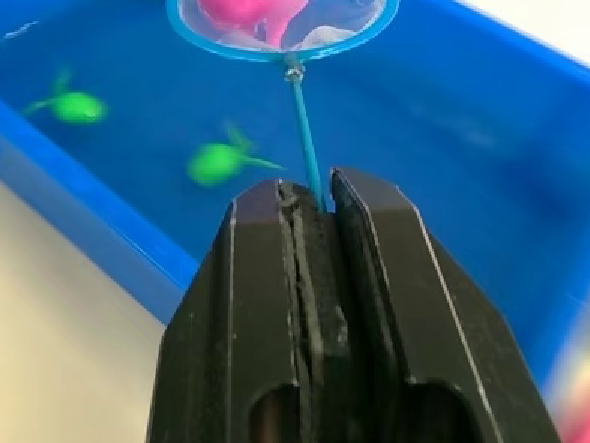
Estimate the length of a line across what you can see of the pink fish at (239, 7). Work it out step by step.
True span ≈ 3.2 cm
Opposite edges: (199, 4), (298, 12)
Span in the image = sqrt((298 - 199)^2 + (12 - 4)^2) = 99 px
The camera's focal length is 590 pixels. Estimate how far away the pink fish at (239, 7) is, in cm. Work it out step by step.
Distance = focal length * true span / span in the image = 590 * 3.2 / 99 = 19.1 cm
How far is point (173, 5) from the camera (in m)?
0.191
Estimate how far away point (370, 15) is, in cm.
18.3
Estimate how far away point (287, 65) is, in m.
0.182
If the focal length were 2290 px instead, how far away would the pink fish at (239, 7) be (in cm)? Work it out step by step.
Distance = focal length * true span / span in the image = 2290 * 3.2 / 99 = 74.0 cm
